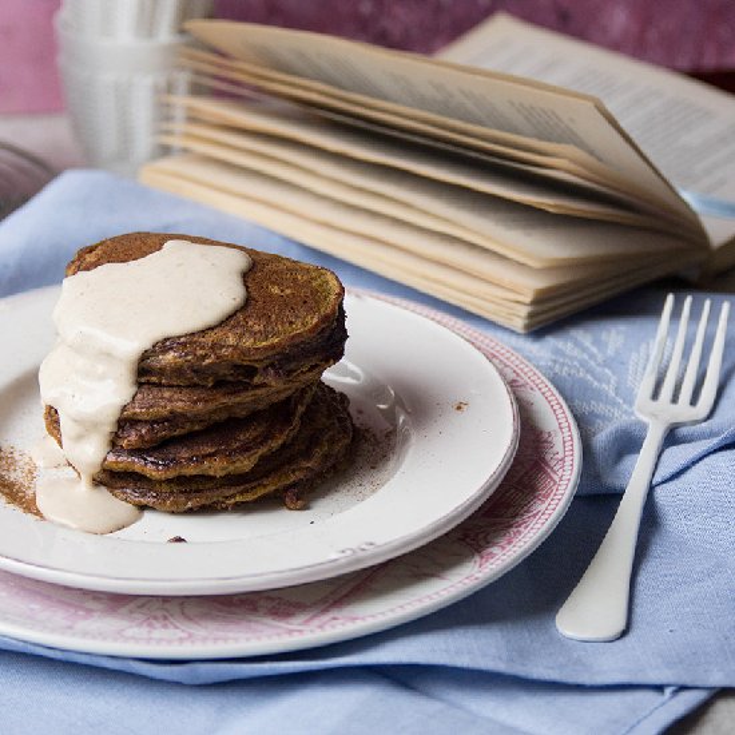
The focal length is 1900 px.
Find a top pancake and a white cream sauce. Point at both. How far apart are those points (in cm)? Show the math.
Top pancake: at (251, 332), depth: about 51.9 cm
White cream sauce: at (114, 356), depth: about 51.4 cm
Offset across the image: about 3.8 cm
Depth offset = 51.9 - 51.4 = 0.5 cm
Distance = sqrt(offset across the image^2 + depth offset^2) = sqrt(3.8^2 + 0.5^2) = 3.8 cm
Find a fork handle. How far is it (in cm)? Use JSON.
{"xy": [612, 559], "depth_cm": 51.6}
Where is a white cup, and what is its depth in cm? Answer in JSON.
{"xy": [118, 94], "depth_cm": 81.8}
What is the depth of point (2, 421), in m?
0.577
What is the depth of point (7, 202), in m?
0.774
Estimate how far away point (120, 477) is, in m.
0.529
